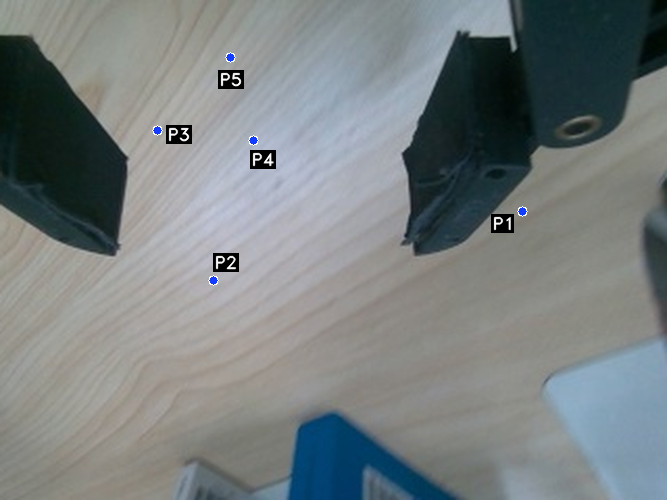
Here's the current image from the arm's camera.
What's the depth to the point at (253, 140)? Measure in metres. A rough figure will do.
The depth is 0.16 meters.
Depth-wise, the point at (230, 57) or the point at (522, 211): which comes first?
The point at (230, 57) is the nearer one.
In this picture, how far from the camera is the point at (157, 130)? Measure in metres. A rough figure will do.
Close to 0.16 meters.
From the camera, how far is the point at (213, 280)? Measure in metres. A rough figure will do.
It's roughly 0.19 meters from the lens.
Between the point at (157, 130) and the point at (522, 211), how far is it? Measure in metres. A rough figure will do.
That's roughly 0.13 meters.
